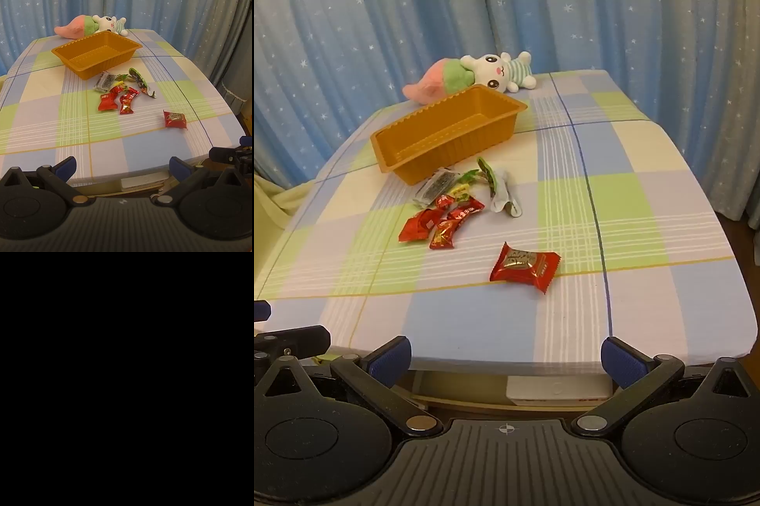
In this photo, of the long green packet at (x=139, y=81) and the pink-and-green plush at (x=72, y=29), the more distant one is the pink-and-green plush.
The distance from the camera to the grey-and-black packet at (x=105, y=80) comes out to 40.0 cm.
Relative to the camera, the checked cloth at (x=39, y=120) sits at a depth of 32.7 cm.
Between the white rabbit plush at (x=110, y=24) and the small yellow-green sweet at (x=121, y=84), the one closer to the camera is the small yellow-green sweet.
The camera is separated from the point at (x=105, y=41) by 55.7 cm.
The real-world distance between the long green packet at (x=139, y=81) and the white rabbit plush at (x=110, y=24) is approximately 45.1 cm.
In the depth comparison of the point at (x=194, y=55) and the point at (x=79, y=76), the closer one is the point at (x=79, y=76).
